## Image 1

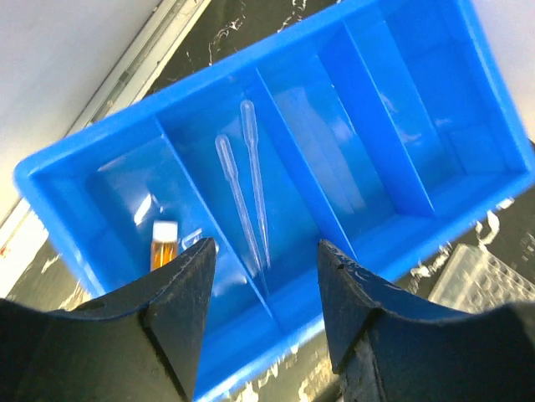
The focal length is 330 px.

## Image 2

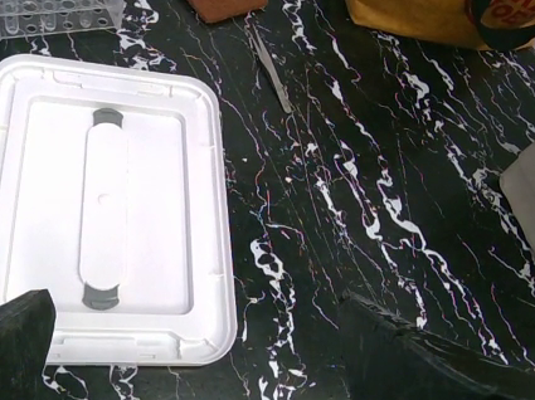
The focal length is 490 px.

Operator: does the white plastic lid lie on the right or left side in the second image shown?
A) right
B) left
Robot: B
